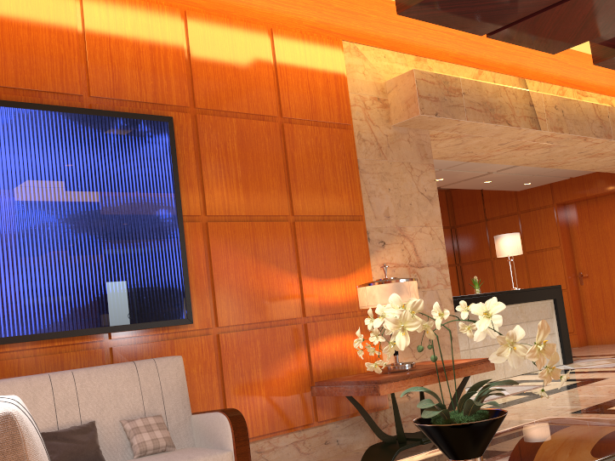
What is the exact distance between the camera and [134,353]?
491 centimetres

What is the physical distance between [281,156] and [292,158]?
4.3 inches

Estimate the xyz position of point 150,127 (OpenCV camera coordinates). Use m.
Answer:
(-1.08, -0.71, 5.20)

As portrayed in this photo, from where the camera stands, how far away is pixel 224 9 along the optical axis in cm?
588

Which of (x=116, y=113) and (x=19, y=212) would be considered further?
(x=116, y=113)

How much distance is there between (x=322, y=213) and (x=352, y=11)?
6.52ft

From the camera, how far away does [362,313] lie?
20.5ft

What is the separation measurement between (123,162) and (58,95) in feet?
1.92

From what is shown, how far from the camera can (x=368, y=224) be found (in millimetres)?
6509

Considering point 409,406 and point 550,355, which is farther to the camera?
point 409,406

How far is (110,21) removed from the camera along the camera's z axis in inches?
205

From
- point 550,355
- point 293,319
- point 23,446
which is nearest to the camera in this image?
point 23,446

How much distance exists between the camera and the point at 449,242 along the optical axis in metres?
15.7

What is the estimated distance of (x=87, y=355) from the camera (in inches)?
185

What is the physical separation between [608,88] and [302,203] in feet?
18.5

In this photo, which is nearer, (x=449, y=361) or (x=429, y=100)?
(x=449, y=361)

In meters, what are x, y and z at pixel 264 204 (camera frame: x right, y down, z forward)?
(-0.33, -0.20, 5.77)

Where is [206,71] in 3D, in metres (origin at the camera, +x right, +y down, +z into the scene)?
(-0.75, -1.18, 5.64)

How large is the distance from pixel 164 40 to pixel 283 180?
4.51ft

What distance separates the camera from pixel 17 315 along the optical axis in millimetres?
4436

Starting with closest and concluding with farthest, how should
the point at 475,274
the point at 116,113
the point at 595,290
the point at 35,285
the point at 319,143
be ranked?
1. the point at 35,285
2. the point at 116,113
3. the point at 319,143
4. the point at 595,290
5. the point at 475,274

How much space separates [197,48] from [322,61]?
1240 mm

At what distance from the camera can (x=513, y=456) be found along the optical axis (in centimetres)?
262
